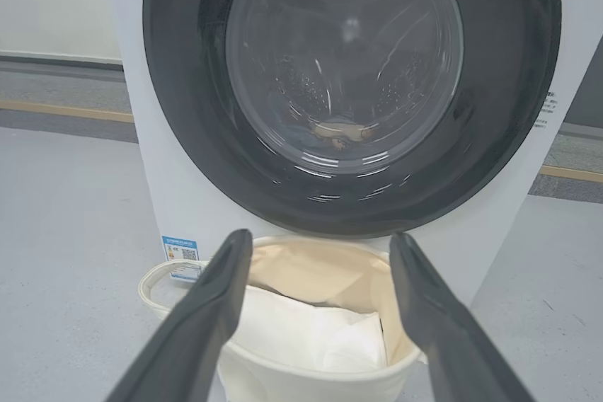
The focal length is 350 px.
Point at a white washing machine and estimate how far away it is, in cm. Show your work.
Pixel: (353, 82)
Endpoints: (136, 129), (558, 129)
Apparent span = 558 - 136 = 422 px
Physical span ~ 59.4 cm
Depth = focal length * physical span / apparent span = 350 * 59.4 / 422 = 49.3 cm
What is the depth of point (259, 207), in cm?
52.8
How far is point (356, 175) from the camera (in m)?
0.527
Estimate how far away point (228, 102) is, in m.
0.485
